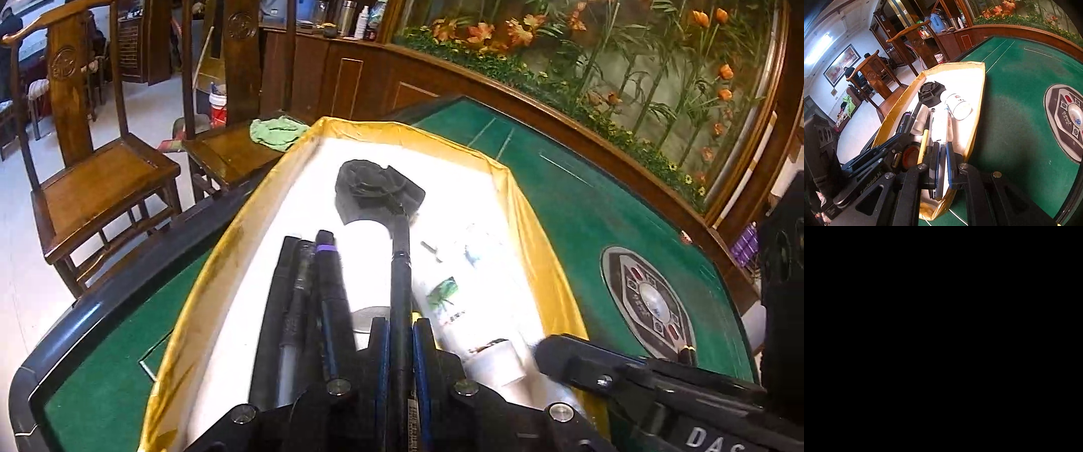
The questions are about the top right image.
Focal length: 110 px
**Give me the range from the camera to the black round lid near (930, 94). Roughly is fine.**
230 mm

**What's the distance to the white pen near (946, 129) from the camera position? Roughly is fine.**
152 mm

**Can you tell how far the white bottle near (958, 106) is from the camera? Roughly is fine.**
176 mm

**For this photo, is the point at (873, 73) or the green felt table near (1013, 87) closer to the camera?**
The green felt table near (1013, 87)

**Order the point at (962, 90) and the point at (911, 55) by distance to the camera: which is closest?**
The point at (962, 90)

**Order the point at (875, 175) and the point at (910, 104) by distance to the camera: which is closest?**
The point at (875, 175)

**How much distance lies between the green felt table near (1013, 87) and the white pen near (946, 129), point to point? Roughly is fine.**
176 mm

